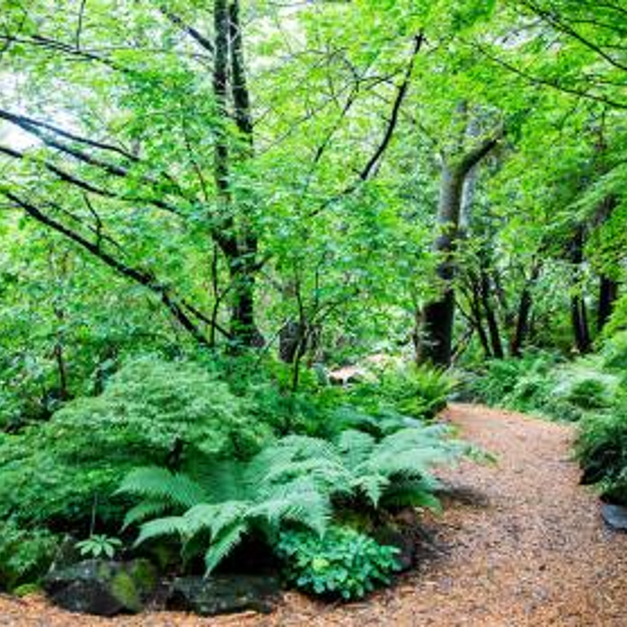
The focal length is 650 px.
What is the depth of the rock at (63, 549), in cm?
454.7
